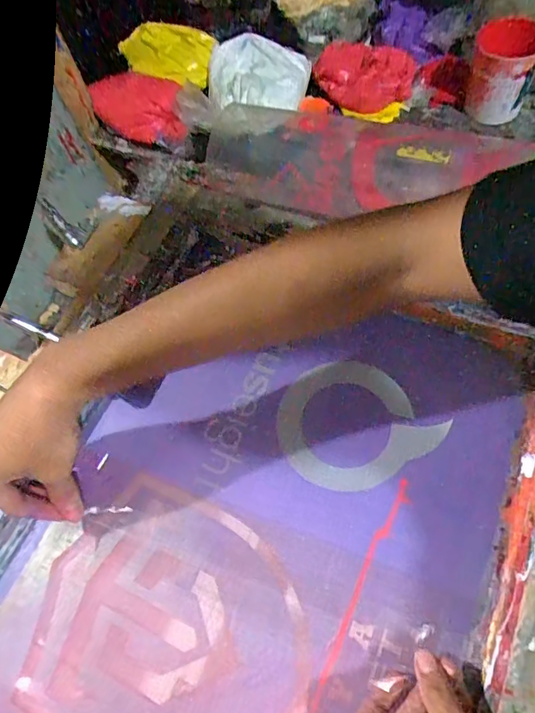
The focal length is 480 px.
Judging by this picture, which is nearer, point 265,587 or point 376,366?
point 265,587

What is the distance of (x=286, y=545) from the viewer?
0.393 meters

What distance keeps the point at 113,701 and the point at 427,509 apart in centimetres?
28.3

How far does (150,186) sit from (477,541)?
55.8 centimetres

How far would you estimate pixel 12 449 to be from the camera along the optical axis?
335 mm

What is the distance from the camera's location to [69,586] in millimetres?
401

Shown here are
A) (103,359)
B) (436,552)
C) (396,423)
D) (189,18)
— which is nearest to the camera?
(103,359)

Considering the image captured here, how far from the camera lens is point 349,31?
2.594ft

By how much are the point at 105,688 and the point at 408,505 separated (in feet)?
0.899

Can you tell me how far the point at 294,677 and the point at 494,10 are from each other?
2.557 feet

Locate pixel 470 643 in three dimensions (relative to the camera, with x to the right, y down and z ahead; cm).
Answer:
(14.5, 20.5, 34.3)

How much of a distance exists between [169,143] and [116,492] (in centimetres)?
45.8

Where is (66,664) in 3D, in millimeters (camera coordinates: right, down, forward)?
(-158, 242, 378)

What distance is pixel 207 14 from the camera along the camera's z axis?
71.5 cm

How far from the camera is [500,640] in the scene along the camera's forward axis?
32.1cm

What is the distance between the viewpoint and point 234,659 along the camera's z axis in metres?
0.360

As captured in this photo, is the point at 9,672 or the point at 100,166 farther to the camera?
the point at 100,166

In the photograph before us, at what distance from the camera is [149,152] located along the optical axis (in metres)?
0.654

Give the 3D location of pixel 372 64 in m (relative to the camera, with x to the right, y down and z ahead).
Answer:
(0.136, -0.379, 0.623)

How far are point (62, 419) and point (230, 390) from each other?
0.165m

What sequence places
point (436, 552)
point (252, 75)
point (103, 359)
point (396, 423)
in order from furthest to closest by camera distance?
point (252, 75) > point (396, 423) > point (436, 552) > point (103, 359)

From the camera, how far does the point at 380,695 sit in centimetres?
32.1

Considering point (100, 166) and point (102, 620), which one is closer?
point (102, 620)
